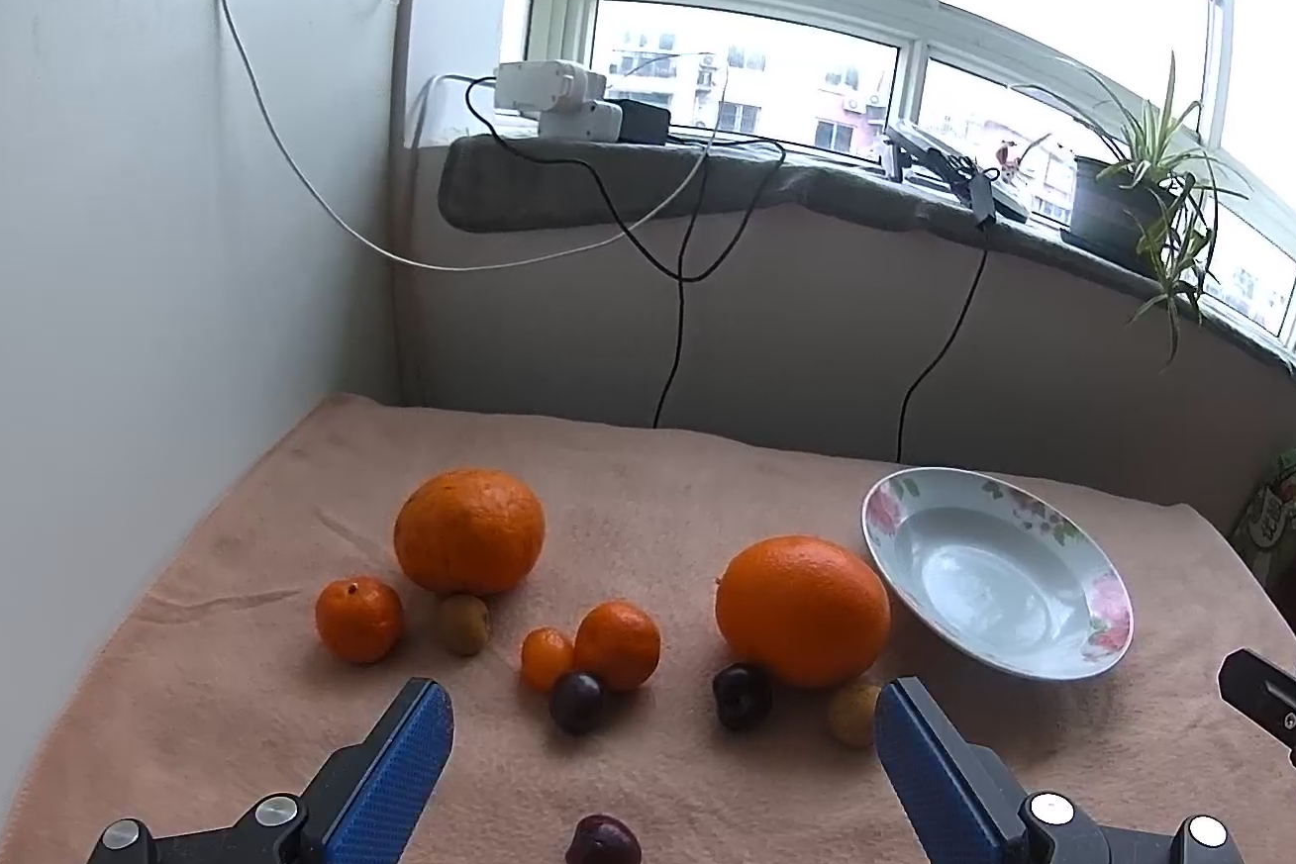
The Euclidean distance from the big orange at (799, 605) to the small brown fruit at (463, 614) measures 0.141 m.
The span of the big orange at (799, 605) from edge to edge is 0.074 m.
